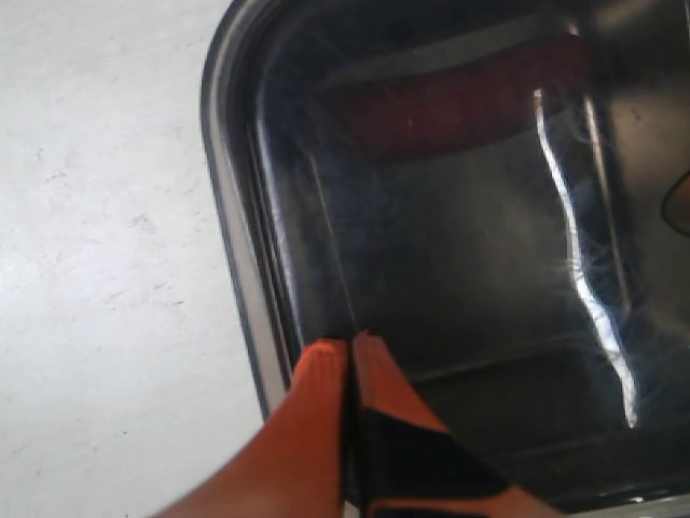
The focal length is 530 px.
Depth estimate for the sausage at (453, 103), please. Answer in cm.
The depth is 17.7 centimeters.

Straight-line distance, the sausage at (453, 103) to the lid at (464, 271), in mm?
Roughly 59 millimeters.

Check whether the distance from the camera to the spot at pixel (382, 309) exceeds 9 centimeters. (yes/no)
yes

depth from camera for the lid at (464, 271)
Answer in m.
It's 0.190 meters away.

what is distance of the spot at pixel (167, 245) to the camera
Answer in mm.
I'd say 196 millimeters.

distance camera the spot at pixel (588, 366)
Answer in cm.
18.9 centimeters.

